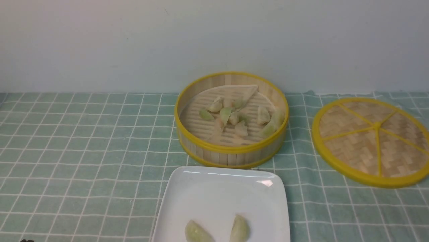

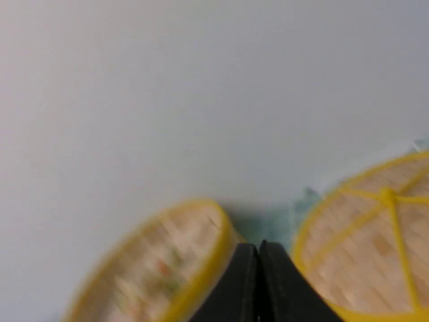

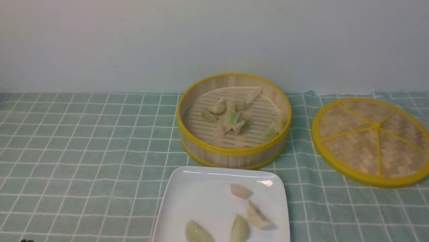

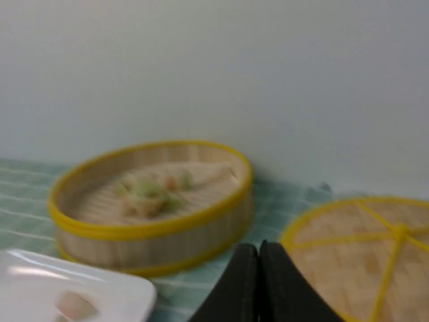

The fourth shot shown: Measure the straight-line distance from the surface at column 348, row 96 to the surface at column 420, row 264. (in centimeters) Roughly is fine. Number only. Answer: 47
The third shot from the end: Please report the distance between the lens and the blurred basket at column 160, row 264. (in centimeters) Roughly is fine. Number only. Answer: 56
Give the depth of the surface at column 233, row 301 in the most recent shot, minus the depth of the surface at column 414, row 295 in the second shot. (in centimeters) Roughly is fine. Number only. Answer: -25
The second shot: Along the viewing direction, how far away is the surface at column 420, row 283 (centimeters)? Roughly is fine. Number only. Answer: 33
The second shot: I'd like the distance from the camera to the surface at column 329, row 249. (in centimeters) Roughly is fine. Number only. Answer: 43
